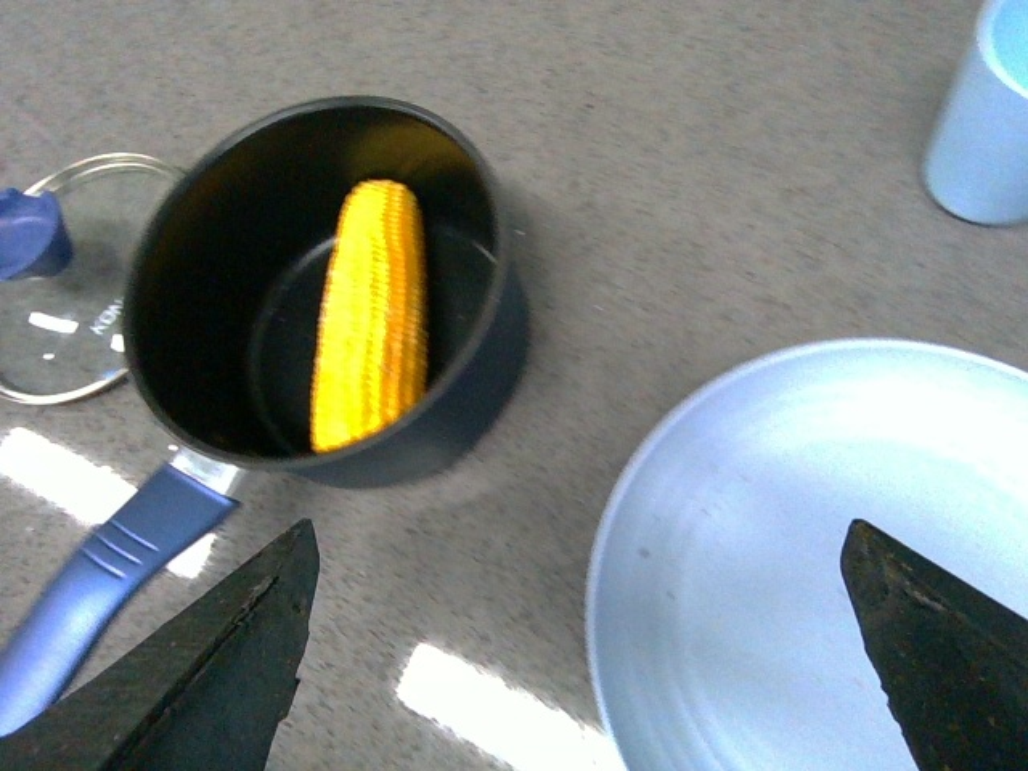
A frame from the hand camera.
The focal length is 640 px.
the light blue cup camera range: 10.7 inches.
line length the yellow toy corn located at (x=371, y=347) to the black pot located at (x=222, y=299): 4.0 inches.
